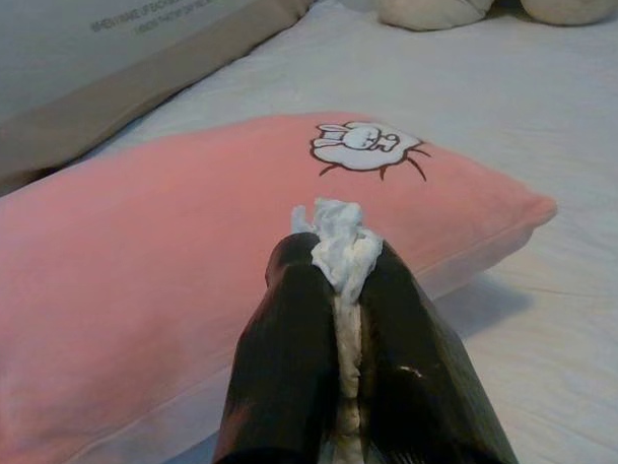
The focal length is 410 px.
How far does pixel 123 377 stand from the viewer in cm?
19.3

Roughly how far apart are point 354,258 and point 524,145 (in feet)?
1.686

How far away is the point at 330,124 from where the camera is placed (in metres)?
0.303

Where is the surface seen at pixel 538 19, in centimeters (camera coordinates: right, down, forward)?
(46.7, -43.2, 84.2)

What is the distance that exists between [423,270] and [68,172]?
0.776 ft

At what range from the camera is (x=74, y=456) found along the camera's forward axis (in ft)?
0.615

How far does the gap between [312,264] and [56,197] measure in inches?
9.14

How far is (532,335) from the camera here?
30.7 cm

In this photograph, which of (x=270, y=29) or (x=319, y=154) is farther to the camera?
(x=270, y=29)

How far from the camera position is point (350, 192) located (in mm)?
243

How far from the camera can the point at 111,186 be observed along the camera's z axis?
0.249 metres

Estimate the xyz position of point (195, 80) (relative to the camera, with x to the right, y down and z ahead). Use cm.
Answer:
(-20.7, -27.5, 74.8)

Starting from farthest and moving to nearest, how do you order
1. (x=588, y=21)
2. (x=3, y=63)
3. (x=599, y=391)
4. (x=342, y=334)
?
(x=588, y=21)
(x=3, y=63)
(x=599, y=391)
(x=342, y=334)

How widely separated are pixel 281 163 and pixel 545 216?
0.547 ft

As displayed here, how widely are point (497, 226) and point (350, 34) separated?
31.01 inches

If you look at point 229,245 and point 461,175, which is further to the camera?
point 461,175

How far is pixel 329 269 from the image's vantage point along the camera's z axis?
0.235 feet

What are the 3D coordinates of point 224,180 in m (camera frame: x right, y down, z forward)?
(-0.051, -0.031, 0.250)

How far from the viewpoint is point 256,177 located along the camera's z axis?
25.2cm

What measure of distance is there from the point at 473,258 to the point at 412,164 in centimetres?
6.8

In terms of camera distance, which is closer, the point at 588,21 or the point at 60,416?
the point at 60,416

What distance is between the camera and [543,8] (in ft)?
2.673

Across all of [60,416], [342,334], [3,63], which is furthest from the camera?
[3,63]
